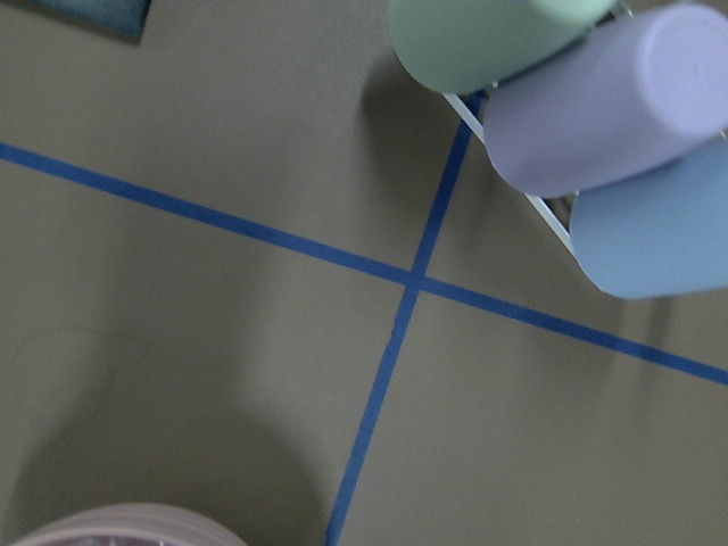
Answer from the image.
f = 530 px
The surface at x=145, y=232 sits 33.2cm from the camera.
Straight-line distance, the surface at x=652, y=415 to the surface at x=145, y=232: 36.6cm.
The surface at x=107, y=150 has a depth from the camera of 32.8cm.
